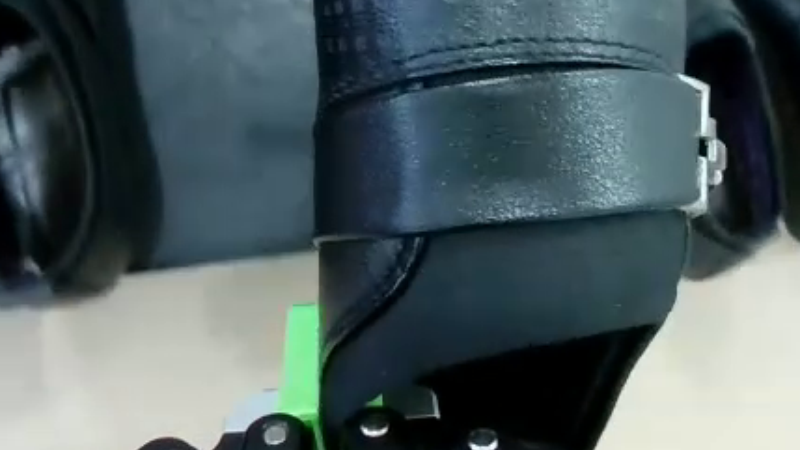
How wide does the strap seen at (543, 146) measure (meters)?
0.019
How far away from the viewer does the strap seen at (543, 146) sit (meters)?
0.087
